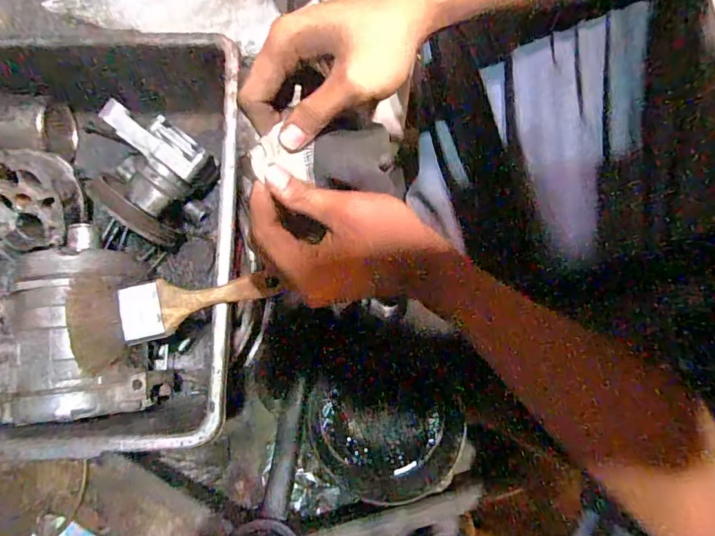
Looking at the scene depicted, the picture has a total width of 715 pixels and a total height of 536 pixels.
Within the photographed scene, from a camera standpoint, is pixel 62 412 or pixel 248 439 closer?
pixel 62 412

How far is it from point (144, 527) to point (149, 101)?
20.53 inches

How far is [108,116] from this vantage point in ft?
1.455

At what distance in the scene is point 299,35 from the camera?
0.921 feet

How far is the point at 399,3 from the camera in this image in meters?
0.291

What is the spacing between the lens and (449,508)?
57.6 centimetres

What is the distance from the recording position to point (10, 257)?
0.488 metres

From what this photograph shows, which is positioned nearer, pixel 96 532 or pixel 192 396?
pixel 192 396

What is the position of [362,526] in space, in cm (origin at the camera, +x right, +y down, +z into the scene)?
(0.6, 30.4, 55.5)

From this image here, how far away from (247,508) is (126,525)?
15.6cm

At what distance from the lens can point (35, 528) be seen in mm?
607

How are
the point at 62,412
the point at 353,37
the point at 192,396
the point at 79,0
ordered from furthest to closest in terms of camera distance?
the point at 79,0 → the point at 192,396 → the point at 62,412 → the point at 353,37

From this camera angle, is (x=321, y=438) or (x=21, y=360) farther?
(x=321, y=438)

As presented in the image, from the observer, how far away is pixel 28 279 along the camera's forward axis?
1.302 ft

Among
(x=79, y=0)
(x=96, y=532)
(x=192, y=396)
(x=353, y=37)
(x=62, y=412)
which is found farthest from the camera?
(x=79, y=0)

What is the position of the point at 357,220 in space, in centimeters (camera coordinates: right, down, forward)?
(0.0, -3.0, 30.0)

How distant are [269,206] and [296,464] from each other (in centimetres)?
45.6

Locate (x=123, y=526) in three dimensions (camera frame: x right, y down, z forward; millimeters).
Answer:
(-298, 329, 596)

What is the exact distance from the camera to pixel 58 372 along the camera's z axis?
384 mm

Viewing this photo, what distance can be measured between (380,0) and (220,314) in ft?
0.886

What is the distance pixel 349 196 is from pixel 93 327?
0.851 feet

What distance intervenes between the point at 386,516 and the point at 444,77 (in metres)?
0.490

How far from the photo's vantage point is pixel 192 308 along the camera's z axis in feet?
1.291
